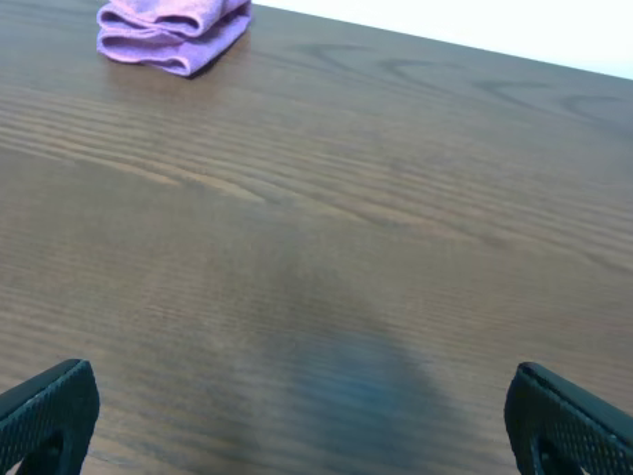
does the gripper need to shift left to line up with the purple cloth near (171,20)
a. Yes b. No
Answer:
a
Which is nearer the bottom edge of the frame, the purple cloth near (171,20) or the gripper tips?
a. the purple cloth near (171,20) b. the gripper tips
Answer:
b
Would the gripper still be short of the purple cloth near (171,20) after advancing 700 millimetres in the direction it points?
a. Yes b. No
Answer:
b
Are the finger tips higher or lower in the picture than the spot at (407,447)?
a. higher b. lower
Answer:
a
